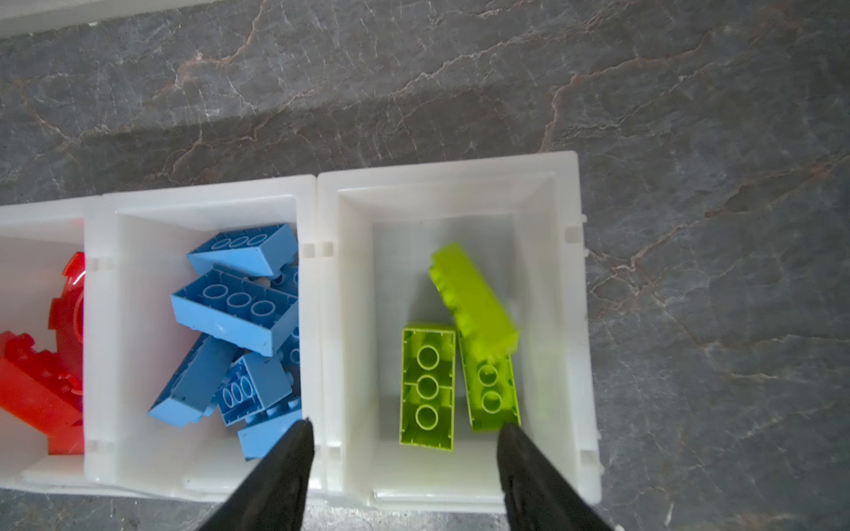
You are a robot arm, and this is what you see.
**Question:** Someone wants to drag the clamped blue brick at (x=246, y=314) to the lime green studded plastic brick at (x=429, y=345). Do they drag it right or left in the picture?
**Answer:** right

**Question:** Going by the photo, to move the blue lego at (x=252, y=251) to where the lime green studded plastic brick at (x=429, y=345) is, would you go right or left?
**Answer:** right

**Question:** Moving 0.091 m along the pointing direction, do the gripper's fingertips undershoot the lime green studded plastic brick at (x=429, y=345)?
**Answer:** Nope

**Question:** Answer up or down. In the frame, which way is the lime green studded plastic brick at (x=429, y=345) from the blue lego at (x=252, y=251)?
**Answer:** down

